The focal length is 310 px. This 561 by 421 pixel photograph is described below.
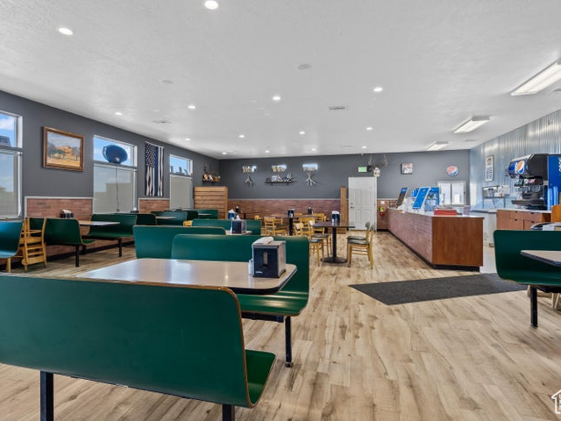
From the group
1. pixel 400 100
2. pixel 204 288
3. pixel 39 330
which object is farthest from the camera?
pixel 400 100

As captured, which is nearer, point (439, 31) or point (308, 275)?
point (308, 275)

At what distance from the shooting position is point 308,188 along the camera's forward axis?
44.7 ft

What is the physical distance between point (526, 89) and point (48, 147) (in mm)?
9128

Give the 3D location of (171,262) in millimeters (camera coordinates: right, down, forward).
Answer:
(-773, 368, 2187)

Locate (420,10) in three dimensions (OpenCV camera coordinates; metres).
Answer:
(1.45, -2.08, 3.31)

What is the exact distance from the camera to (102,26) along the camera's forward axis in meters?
3.50

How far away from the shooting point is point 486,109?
22.5 ft

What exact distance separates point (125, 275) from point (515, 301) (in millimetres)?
4452

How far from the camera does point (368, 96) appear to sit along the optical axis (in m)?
6.01

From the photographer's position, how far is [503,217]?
788 cm

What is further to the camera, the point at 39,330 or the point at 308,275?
the point at 308,275

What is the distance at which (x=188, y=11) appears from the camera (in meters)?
3.26

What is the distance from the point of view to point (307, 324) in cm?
314

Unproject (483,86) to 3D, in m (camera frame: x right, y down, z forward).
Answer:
(3.48, -2.13, 5.50)

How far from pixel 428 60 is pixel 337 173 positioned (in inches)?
352

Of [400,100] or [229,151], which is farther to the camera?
[229,151]

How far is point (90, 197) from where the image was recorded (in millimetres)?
7534

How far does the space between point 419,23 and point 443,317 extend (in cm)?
324

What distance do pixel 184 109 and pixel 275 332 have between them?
5381 millimetres

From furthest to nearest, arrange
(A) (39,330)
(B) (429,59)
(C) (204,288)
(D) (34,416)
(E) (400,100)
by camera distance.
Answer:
(E) (400,100)
(B) (429,59)
(D) (34,416)
(A) (39,330)
(C) (204,288)

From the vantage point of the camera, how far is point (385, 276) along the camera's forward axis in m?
5.22

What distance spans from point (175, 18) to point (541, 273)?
4633 mm
